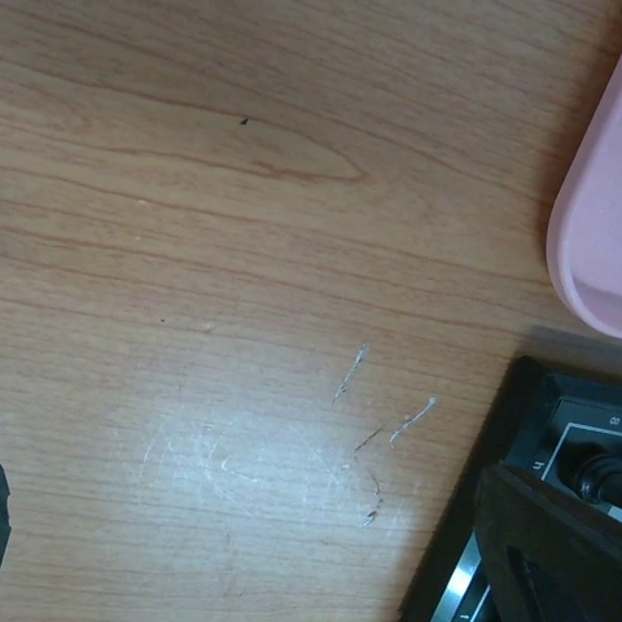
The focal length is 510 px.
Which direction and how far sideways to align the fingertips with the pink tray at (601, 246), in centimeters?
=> 11.2 cm to the right
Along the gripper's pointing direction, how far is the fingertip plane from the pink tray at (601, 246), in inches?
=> 3.1 in
